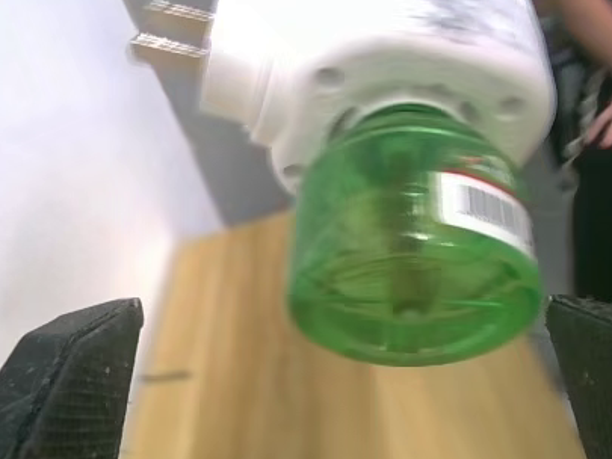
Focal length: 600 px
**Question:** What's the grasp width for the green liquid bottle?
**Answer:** 4.3 cm

